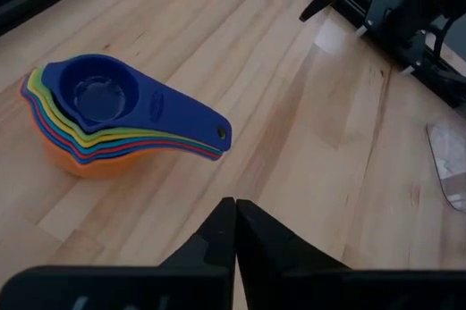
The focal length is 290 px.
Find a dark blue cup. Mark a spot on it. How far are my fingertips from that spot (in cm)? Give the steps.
Where the fingertips would meet: pixel (240, 214), depth ≈ 11.0 cm
Dark blue cup: pixel (106, 95), depth ≈ 20.1 cm
Ahead = object depth - fingertip depth = 20.1 - 11.0 = 9.1 cm
Right of the fingertips ≈ -8.4 cm
Down from the fingertips ≈ -6.7 cm
Straight-line distance = √(ahead² + right² + down²) = √(9.1² + (-8.4)² + (-6.7)²) = 14.1 cm
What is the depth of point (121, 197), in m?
0.238
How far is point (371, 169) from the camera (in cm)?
37.1
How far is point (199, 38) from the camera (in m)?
0.341
